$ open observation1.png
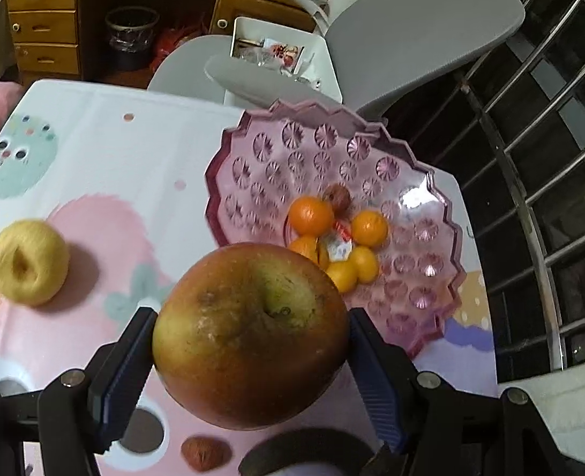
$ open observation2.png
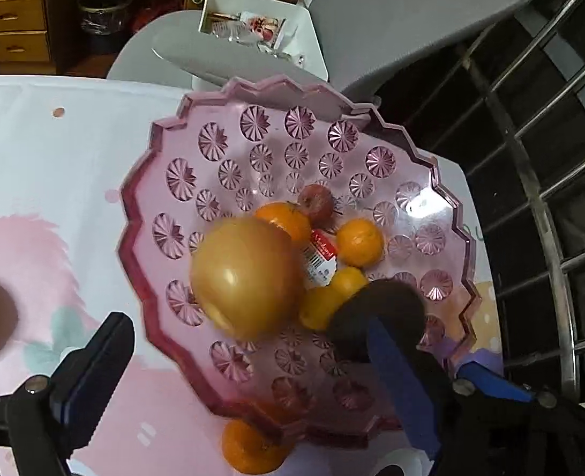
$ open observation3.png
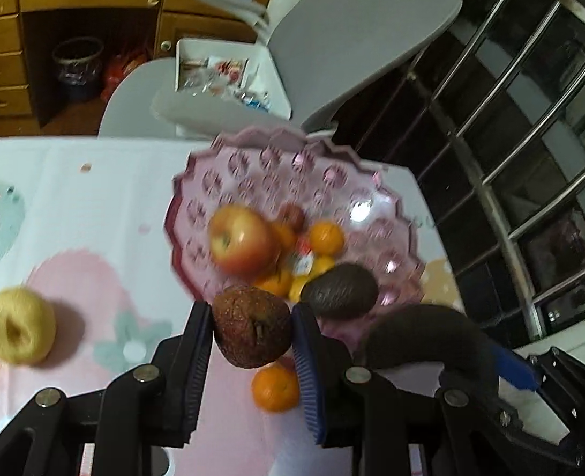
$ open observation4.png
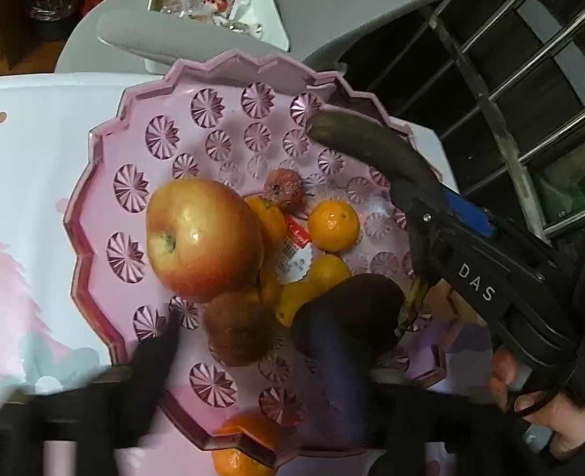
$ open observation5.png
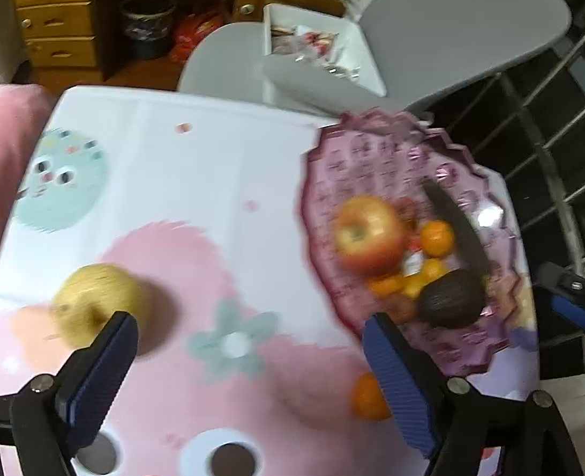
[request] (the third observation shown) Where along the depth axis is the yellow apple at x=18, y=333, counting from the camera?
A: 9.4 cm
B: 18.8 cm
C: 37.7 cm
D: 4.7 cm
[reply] B
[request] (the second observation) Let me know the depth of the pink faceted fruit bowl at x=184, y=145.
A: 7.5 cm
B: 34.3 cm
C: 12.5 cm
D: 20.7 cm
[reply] D
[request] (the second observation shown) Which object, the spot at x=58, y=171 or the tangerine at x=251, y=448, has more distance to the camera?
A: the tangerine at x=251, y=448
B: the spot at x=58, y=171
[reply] B
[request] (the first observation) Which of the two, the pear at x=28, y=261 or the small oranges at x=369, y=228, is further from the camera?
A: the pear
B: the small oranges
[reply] B
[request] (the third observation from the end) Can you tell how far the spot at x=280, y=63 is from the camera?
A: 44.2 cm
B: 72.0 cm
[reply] B
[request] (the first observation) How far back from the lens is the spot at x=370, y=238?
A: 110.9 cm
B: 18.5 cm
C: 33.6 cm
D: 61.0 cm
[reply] C
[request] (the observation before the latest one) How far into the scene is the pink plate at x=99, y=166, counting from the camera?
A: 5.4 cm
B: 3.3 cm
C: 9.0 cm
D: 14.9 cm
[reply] D
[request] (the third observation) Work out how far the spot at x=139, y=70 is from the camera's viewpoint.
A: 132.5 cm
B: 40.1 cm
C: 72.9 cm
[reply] C
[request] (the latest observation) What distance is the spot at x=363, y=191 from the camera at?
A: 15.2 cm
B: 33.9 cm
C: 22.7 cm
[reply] B
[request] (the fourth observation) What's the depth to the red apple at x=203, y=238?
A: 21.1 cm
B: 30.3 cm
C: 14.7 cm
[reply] C
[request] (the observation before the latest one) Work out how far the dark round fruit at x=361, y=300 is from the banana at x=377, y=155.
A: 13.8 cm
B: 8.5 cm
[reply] B
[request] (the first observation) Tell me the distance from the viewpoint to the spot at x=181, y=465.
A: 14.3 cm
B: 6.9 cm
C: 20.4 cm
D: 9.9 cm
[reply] C
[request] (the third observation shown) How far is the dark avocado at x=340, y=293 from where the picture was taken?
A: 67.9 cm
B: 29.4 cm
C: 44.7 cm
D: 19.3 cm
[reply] B
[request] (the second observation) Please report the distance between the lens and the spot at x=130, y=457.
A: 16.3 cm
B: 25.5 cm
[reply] A
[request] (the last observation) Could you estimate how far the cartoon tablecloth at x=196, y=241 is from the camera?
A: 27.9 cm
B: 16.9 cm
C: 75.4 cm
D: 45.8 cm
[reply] A
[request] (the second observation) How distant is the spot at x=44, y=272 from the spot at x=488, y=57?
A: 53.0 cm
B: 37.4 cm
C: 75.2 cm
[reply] C
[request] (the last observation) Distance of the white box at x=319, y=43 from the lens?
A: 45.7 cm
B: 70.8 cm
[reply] B
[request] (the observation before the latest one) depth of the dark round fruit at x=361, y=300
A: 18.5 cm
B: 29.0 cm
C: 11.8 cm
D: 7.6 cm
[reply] A
